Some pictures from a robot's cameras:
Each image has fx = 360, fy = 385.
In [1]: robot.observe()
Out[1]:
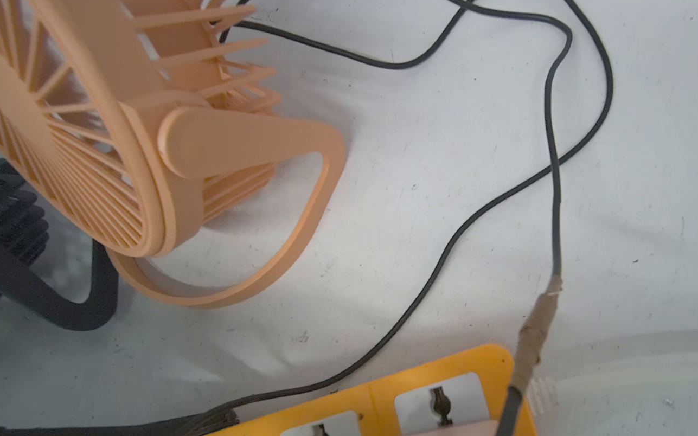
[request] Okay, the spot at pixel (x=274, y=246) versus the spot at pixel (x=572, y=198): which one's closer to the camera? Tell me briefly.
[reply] That would be the spot at pixel (x=572, y=198).
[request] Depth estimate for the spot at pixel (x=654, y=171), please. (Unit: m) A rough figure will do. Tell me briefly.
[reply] The depth is 0.16 metres.
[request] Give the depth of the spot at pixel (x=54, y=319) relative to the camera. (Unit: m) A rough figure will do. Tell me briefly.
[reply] Somewhere near 0.20 metres.
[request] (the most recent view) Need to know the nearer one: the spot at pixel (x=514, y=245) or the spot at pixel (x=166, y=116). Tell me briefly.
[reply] The spot at pixel (x=166, y=116) is the nearer one.
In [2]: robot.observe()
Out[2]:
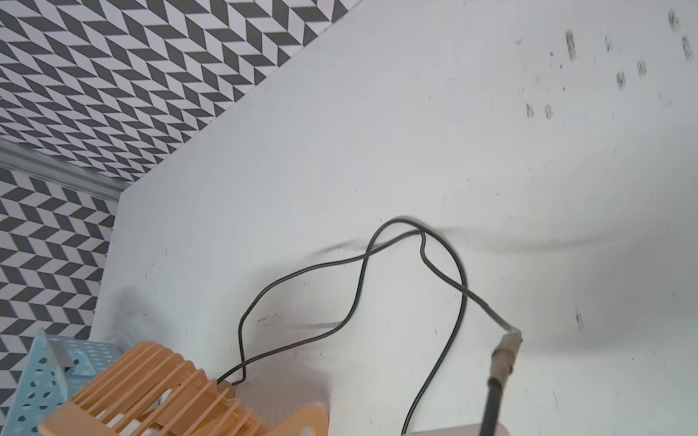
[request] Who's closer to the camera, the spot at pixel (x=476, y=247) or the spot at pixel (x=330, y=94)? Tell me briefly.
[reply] The spot at pixel (x=476, y=247) is the nearer one.
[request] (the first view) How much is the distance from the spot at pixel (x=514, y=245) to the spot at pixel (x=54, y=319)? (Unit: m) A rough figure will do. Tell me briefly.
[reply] It's about 0.23 metres.
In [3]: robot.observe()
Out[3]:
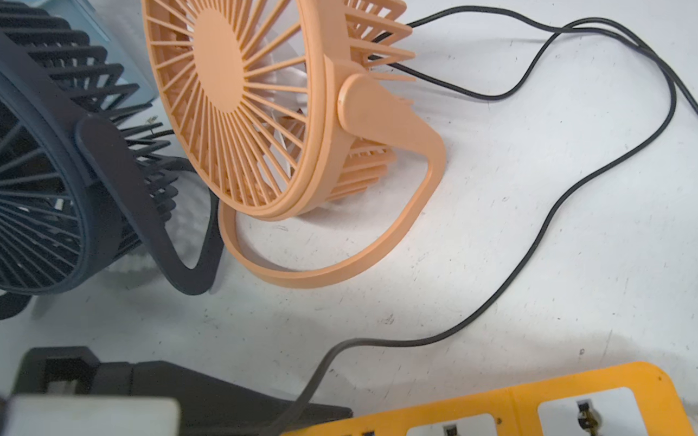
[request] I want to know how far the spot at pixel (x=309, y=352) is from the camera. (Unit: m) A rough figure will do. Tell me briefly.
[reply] About 0.19 metres from the camera.
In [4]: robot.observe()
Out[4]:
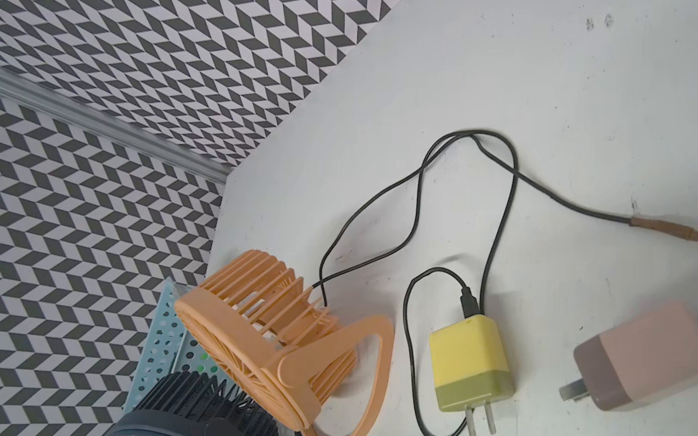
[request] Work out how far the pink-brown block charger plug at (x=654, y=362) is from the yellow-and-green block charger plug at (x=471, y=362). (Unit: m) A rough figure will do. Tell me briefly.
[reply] It's about 0.09 metres.
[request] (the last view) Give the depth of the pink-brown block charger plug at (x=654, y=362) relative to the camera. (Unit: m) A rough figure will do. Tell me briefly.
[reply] Its depth is about 0.11 metres.
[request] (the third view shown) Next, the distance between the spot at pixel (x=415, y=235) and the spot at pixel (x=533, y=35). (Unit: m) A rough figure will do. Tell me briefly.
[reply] I'd say 0.17 metres.
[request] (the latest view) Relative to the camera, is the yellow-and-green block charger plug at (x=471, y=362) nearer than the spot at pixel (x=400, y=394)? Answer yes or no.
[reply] Yes.
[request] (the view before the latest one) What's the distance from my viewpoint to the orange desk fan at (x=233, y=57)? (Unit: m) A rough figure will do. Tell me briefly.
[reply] Roughly 0.17 metres from the viewpoint.
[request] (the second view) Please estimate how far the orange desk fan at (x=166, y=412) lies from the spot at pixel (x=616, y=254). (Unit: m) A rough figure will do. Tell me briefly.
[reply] They're about 0.25 metres apart.
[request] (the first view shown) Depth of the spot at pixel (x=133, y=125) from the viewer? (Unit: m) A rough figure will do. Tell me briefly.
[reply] Close to 0.12 metres.
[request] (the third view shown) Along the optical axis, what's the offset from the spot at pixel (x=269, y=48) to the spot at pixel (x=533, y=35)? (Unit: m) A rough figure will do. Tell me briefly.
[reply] The spot at pixel (x=533, y=35) is farther by 0.11 metres.
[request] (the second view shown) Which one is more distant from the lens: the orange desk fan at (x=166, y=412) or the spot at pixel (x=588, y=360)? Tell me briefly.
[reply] The orange desk fan at (x=166, y=412) is deeper.
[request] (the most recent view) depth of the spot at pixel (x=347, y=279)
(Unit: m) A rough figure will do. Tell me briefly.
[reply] About 0.35 metres from the camera.
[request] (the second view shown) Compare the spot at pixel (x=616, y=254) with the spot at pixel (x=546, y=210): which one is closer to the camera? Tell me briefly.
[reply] The spot at pixel (x=616, y=254) is closer.
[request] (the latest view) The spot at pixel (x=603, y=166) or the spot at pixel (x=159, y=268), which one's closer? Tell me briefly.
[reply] The closer one is the spot at pixel (x=603, y=166).
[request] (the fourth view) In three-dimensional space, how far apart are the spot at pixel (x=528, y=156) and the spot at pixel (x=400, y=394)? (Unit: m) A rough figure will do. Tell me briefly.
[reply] Approximately 0.18 metres.
